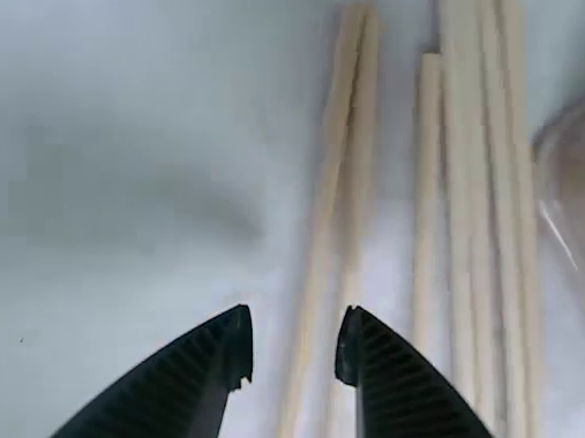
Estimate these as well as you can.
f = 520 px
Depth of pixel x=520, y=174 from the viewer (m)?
0.173
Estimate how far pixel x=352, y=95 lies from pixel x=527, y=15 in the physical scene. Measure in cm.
5.9
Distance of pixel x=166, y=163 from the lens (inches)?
6.1
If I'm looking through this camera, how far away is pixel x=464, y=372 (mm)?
183
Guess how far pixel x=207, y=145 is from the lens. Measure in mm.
156
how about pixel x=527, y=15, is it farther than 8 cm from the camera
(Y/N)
Y
